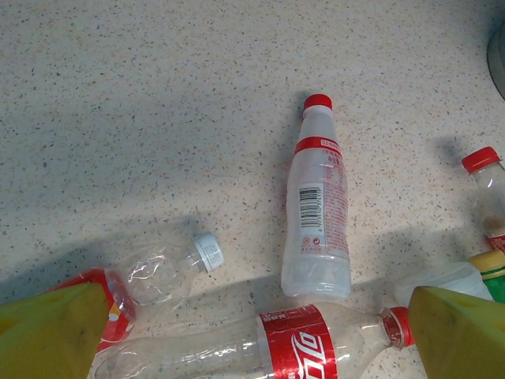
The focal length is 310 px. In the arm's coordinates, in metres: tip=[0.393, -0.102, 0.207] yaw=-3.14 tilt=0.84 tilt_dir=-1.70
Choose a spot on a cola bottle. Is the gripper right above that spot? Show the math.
Cola bottle: at (300, 343)
Spot straight below the gripper: (226, 303)
Error right in the image ≈ 0.050 m
Error up in the image ≈ -0.026 m
Image right, in the arm's axes = (cos(yaw), sin(yaw)) = (cos(-3.14), sin(-3.14)) = (-1.000, -0.002)
Image up, in the arm's axes = (-sin(yaw), cos(yaw)) = (0.002, -1.000)
Move = error right · image right + error up · image up = 0.050 · (-1.000, -0.002) + (-0.026) · (0.002, -1.000) = (-0.050, 0.026) m
Goal = tip + move = (0.393, -0.102) + (-0.050, 0.026) = (0.343, -0.076) m
Length of the move = √((-0.050)² + 0.026²) = 0.056 m
Lined up (within 0.02 m)? 0.056 ≥ 0.02, so no
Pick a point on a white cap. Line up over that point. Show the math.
White cap: at (209, 251)
Spot straight below the gripper: (226, 303)
Error right in the image ≈ -0.017 m
Error up in the image ≈ 0.039 m
Image right, in the arm's axes = (cos(yaw), sin(yaw)) = (cos(-3.14), sin(-3.14)) = (-1.000, -0.002)
Image up, in the arm's axes = (-sin(yaw), cos(yaw)) = (0.002, -1.000)
Move = error right · image right + error up · image up = -0.017 · (-1.000, -0.002) + 0.039 · (0.002, -1.000) = (0.017, -0.039) m
Goal = tip + move = (0.393, -0.102) + (0.017, -0.039) = (0.410, -0.141) m
Length of the move = √(0.017² + (-0.039)²) = 0.043 m
Lined up already (within 0.02 m)? 0.043 ≥ 0.02, so no
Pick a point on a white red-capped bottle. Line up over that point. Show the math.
White red-capped bottle: at (318, 205)
Spot straight below the gripper: (226, 303)
Error right in the image ≈ 0.070 m
Error up in the image ≈ 0.076 m
Image right, in the arm's axes = (cos(yaw), sin(yaw)) = (cos(-3.14), sin(-3.14)) = (-1.000, -0.002)
Image up, in the arm's axes = (-sin(yaw), cos(yaw)) = (0.002, -1.000)
Move = error right · image right + error up · image up = 0.070 · (-1.000, -0.002) + 0.076 · (0.002, -1.000) = (-0.070, -0.076) m
Goal = tip + move = (0.393, -0.102) + (-0.070, -0.076) = (0.323, -0.178) m
Length of the move = √((-0.070)² + (-0.076)²) = 0.103 m
Lined up already (within 0.02 m)? 0.103 ≥ 0.02, so no
